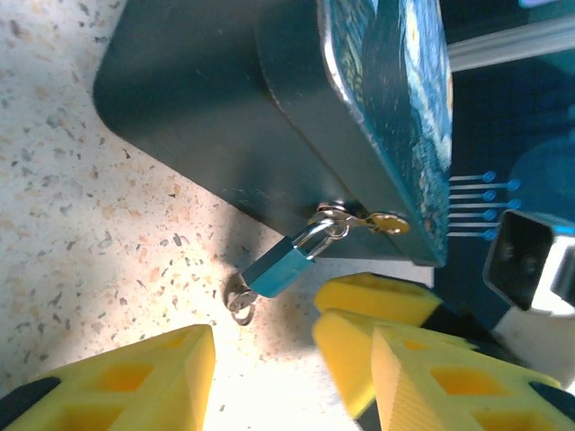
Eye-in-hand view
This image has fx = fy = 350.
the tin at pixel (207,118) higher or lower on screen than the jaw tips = higher
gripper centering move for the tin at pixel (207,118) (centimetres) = left: 2 / up: 5
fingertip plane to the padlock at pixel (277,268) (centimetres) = 4
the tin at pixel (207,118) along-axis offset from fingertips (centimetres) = 2
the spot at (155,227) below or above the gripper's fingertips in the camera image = above
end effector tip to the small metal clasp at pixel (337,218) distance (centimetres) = 5
